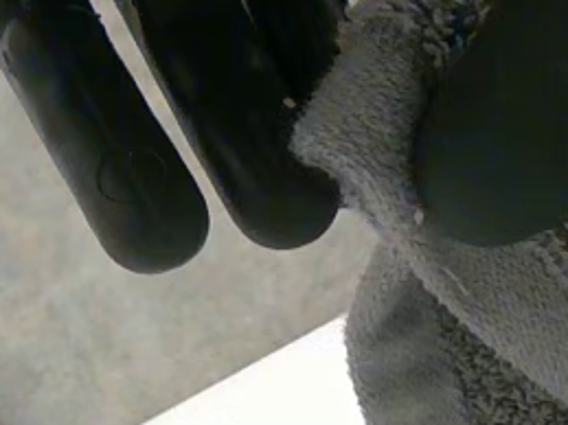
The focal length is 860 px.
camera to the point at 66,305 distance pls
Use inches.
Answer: 27.9 inches.
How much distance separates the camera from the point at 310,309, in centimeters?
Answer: 71.9 centimeters.
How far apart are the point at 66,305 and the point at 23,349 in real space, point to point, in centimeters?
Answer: 5.1 centimeters.
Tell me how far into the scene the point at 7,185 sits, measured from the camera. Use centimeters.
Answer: 68.7 centimeters.
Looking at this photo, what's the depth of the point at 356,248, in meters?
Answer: 0.713 meters.
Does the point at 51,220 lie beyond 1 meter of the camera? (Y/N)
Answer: N.
